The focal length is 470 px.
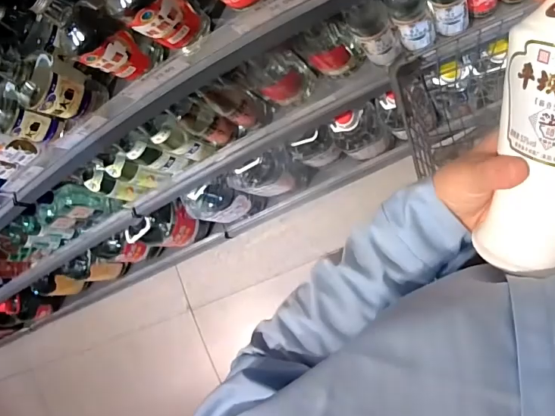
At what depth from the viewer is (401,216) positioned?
33.7cm

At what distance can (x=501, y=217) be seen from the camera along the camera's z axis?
267mm

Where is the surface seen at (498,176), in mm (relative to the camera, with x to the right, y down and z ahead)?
(126, -17, 247)

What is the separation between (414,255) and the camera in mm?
336

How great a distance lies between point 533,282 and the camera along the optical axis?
0.24 meters

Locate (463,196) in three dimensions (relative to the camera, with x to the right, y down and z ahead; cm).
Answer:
(12.5, -0.7, 29.7)

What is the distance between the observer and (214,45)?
600 millimetres

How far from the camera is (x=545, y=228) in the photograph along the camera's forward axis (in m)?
0.25

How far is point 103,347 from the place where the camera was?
1913mm

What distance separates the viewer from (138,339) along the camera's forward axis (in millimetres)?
1779

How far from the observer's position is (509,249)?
26.7cm

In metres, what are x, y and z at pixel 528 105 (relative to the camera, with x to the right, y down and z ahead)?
(0.137, -0.057, 0.226)
